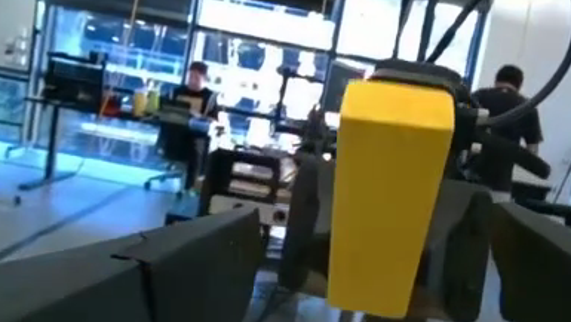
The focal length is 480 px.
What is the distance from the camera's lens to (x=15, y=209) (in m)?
3.569

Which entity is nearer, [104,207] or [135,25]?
[104,207]

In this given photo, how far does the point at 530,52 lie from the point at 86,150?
418.9 cm

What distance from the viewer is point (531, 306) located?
3.38 inches

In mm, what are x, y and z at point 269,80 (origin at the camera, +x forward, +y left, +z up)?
(4528, 142, 755)

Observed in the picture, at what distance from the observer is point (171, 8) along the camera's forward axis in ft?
14.915

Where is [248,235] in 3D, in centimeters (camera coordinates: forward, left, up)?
(10.1, 0.7, -1.5)

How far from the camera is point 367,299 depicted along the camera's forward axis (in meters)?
0.141

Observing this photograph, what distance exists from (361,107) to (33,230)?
3586mm

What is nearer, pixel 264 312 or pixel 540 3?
pixel 264 312

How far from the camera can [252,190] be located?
243 millimetres

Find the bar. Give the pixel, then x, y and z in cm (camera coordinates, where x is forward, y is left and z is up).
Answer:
(387, 190), at (11.3, -2.5, -0.7)

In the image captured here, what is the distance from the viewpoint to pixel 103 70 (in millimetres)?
4108

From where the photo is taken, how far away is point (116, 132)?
4.668m

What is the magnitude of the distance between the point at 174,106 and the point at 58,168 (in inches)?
53.88

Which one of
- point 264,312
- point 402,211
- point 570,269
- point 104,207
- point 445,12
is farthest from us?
point 445,12

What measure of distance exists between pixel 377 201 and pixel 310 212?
0.311 feet

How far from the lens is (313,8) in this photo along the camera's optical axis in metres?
4.464
